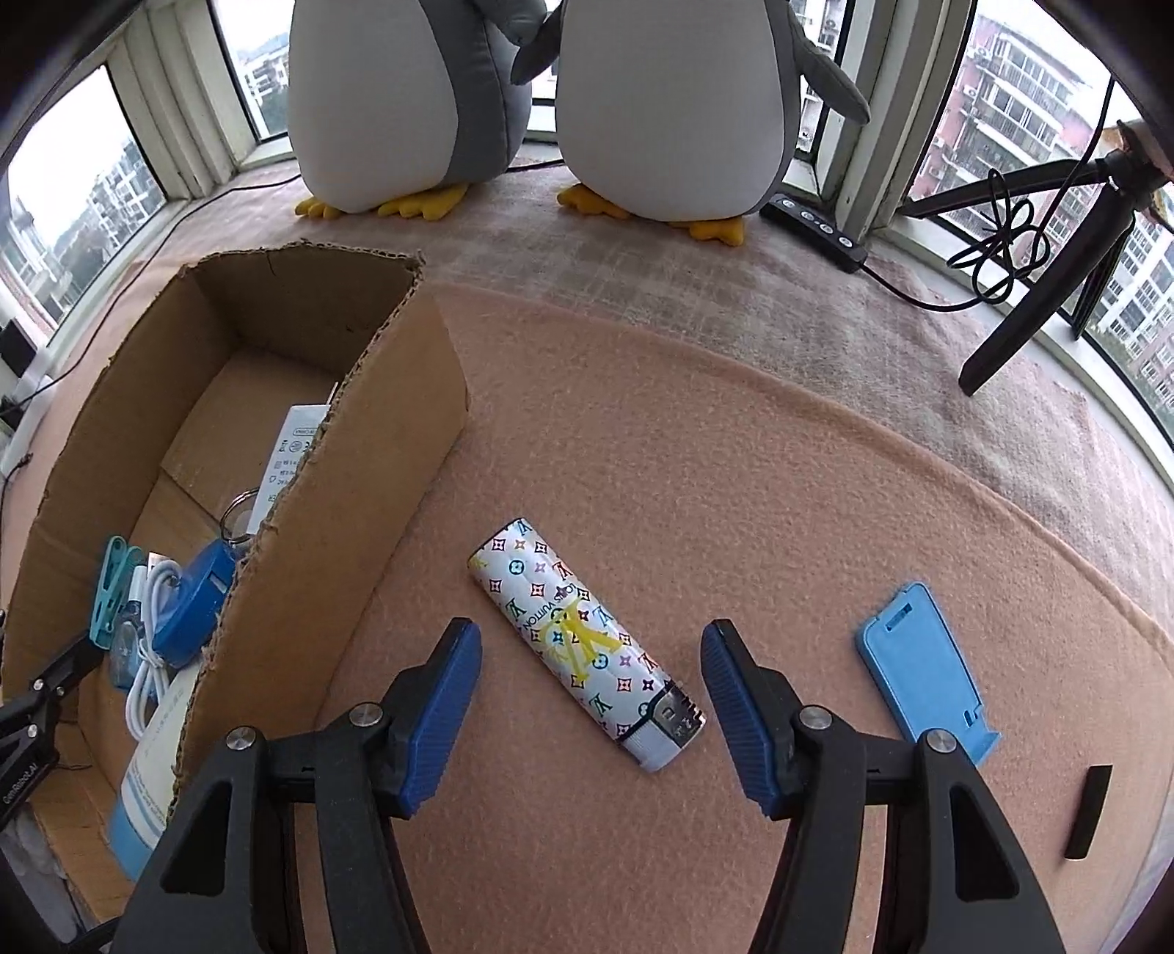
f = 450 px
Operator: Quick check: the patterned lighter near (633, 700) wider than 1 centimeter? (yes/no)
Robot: yes
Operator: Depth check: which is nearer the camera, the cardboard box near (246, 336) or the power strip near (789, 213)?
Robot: the cardboard box
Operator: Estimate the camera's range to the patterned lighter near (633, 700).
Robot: approx. 11.3 centimeters
